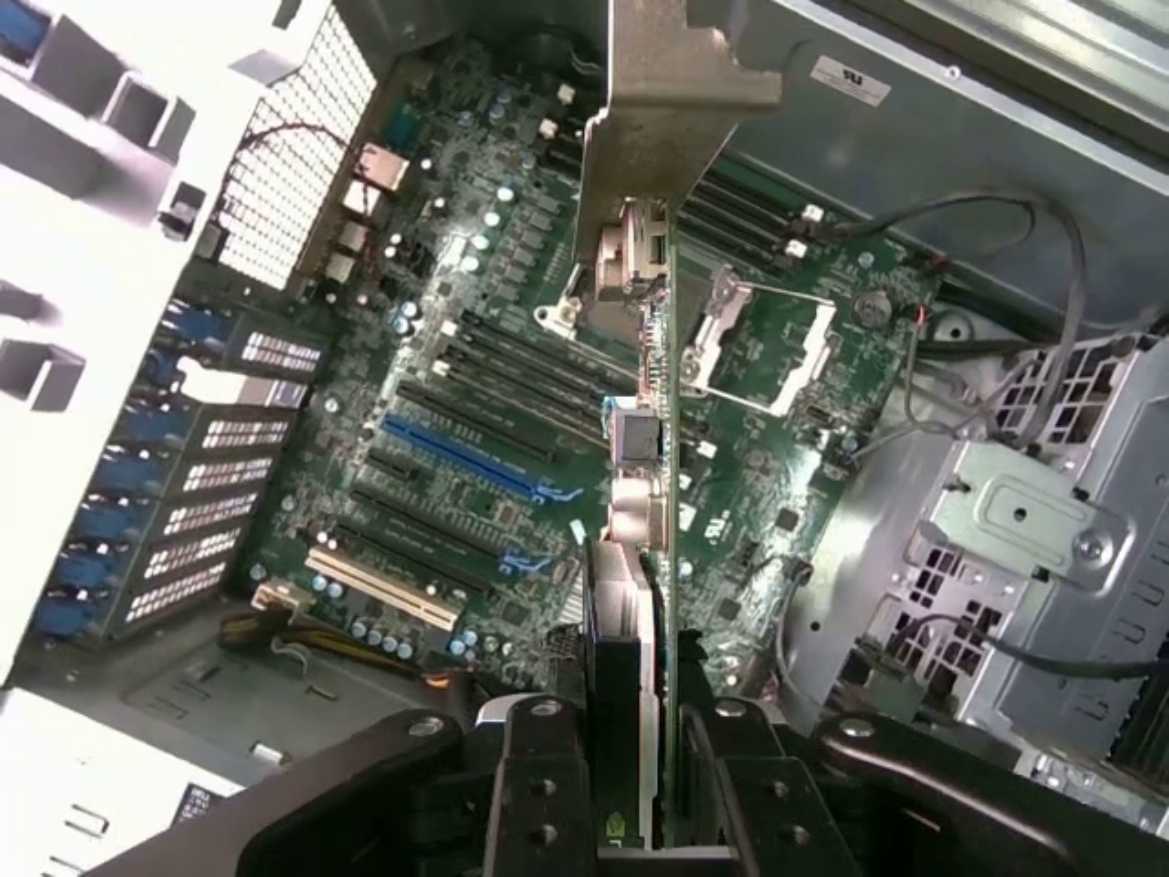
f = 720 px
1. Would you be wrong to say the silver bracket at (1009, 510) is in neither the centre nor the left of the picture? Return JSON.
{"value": "no"}
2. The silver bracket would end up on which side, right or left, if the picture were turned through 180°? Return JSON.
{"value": "left"}
